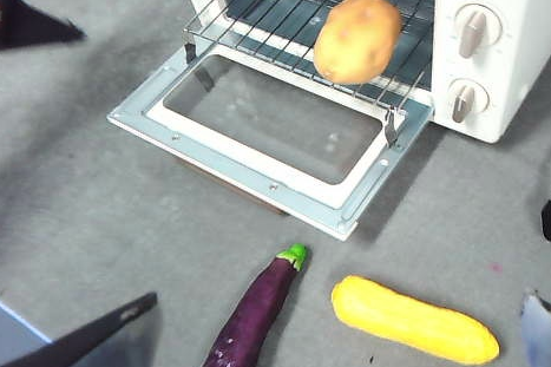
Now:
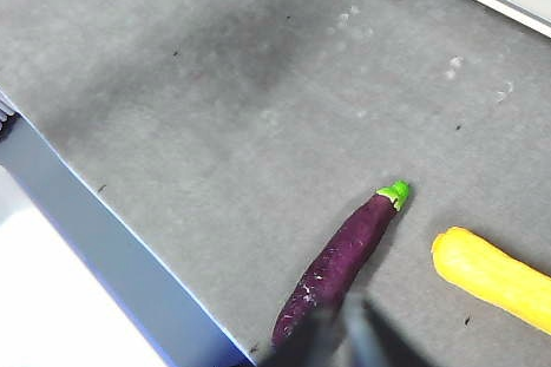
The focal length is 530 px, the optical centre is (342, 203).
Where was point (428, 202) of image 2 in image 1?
[325, 259]
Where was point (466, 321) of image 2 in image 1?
[370, 360]
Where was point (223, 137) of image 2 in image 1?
[125, 227]
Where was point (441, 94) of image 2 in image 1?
[324, 166]
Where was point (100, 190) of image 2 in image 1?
[0, 295]
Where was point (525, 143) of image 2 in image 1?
[399, 198]
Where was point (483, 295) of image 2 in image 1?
[380, 332]
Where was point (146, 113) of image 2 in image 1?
[44, 214]
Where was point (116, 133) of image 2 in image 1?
[13, 238]
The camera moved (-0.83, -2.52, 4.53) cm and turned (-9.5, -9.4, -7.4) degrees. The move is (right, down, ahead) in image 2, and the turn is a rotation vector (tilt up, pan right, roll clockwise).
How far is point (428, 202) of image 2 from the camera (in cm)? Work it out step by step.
Same point in image 1: (325, 259)
Lens distortion: small
Without the rotation = (325, 259) rotated by (9.5, 9.4, 7.4) degrees = (411, 174)
Shift in y = 174 - 202 = -28 px
Pixels from centre = 174 - 203 = -29 px
Depth = (focal length · move down - pixels from centre · move ahead) / shift = (530 · (-2.52) - (-29) · 4.53) / (-28) = (-1335.6 - (-131.37)) / (-28) = -1204.23 / (-28) = 43.0 cm
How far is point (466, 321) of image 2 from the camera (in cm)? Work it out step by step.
Same point in image 1: (370, 360)
Lens distortion: small
Without the rotation = (370, 360) rotated by (9.5, 9.4, 7.4) degrees = (441, 278)
Shift in y = 278 - 321 = -43 px
Pixels from centre = 278 - 203 = 75 px
Depth = (focal length · move down - pixels from centre · move ahead) / shift = (530 · (-2.52) - 75 · 4.53) / (-43) = (-1335.6 - 339.75) / (-43) = -1675.35 / (-43) = 39.0 cm
